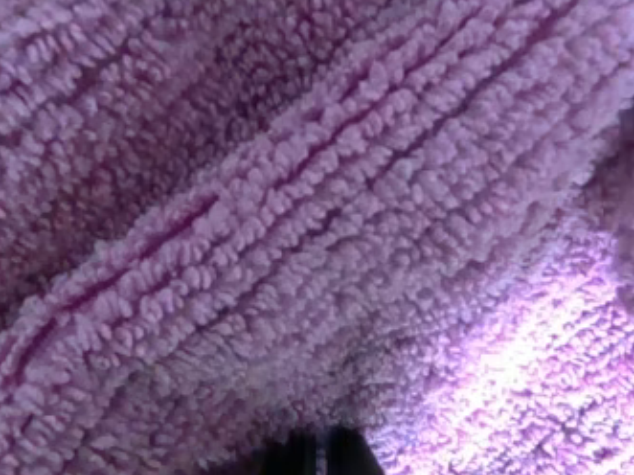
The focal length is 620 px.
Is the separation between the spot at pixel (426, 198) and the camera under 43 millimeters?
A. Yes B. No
B. No
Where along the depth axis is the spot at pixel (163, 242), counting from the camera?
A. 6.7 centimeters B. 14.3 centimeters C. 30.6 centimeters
A. 6.7 centimeters
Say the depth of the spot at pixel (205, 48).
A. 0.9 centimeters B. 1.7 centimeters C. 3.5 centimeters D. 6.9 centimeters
D. 6.9 centimeters
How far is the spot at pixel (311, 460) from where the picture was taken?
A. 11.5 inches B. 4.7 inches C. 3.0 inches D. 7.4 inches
C. 3.0 inches
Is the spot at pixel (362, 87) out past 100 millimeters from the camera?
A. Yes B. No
B. No
